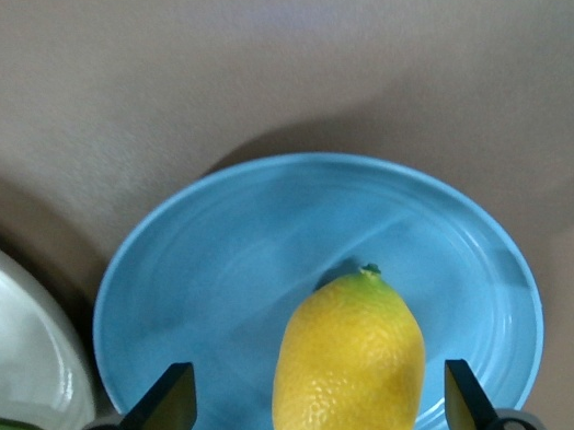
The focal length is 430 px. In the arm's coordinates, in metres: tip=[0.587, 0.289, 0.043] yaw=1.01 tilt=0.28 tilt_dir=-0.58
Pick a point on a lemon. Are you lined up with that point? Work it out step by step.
Lemon: at (349, 375)
Going straight down, the gripper lands at: (320, 367)
Error right in the image ≈ 0.011 m
Error up in the image ≈ -0.001 m
Image right, in the arm's axes = (cos(yaw), sin(yaw)) = (cos(1.01), sin(1.01)) = (0.532, 0.847)
Image up, in the arm's axes = (-sin(yaw), cos(yaw)) = (-0.847, 0.532)
Move = error right * image right + error up * image up = 0.011 * (0.532, 0.847) + (-0.001) * (-0.847, 0.532) = (0.007, 0.009) m
Goal = tip + move = (0.587, 0.289) + (0.007, 0.009) = (0.594, 0.298) m
Distance to move = sqrt(0.007^2 + 0.009^2) = 0.011 m
Lined up (within 0.02 m)? 0.011 < 0.02, so yes
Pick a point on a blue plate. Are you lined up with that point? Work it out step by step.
Blue plate: at (225, 265)
Going straight down, the gripper lands at: (320, 367)
Error right in the image ≈ -0.046 m
Error up in the image ≈ 0.021 m
Image right, in the arm's axes = (cos(yaw), sin(yaw)) = (cos(1.01), sin(1.01)) = (0.532, 0.847)
Image up, in the arm's axes = (-sin(yaw), cos(yaw)) = (-0.847, 0.532)
Move = error right * image right + error up * image up = -0.046 * (0.532, 0.847) + 0.021 * (-0.847, 0.532) = (-0.042, -0.028) m
Goal = tip + move = (0.587, 0.289) + (-0.042, -0.028) = (0.545, 0.261) m
Distance to move = sqrt((-0.042)^2 + (-0.028)^2) = 0.050 m
Lined up (within 0.02 m)? 0.050 >= 0.02, so no
